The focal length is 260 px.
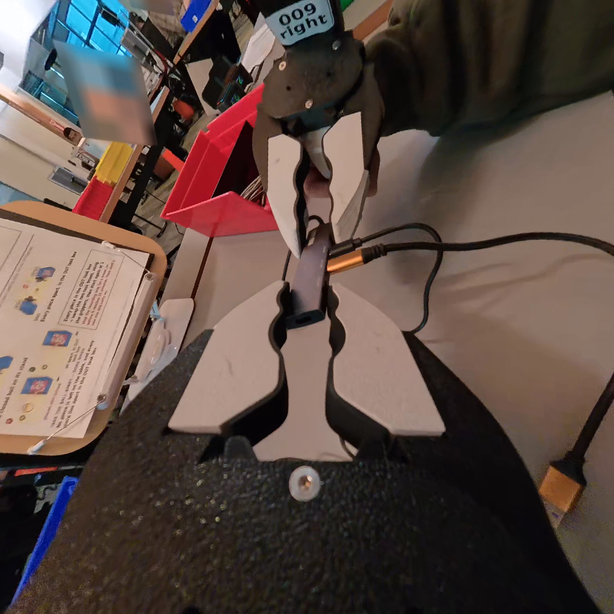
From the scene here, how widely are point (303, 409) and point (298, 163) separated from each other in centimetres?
23.0

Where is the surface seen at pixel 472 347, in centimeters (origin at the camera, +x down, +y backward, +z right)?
(3.1, -19.8, 12.7)

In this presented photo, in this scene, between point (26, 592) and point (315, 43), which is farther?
point (315, 43)

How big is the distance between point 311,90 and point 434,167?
16.5 cm

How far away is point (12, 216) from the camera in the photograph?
1.254 feet

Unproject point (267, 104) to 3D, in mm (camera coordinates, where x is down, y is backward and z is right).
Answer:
(-150, -190, -29)

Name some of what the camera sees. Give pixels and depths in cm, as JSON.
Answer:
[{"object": "table", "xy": [498, 206], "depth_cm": 22.1}, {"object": "loose plug", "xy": [561, 486], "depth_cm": 13.9}, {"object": "clipboard", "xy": [66, 329], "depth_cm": 37.0}, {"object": "counter", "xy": [498, 232], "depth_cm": 21.4}, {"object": "hub", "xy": [307, 275], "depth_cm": 14.7}, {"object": "bin", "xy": [219, 199], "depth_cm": 35.4}]

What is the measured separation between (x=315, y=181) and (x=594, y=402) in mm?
246

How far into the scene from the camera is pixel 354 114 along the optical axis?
17.2cm

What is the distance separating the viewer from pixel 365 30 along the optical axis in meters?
0.462

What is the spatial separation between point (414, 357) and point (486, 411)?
2.3 cm

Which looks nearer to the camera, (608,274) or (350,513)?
(350,513)

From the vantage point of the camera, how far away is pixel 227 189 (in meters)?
0.467

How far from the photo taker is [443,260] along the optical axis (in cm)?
23.5

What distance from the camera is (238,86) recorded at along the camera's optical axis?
2.229 ft

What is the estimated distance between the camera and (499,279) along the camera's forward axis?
0.202 m

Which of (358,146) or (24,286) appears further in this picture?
(24,286)

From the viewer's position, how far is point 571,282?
17.5 cm
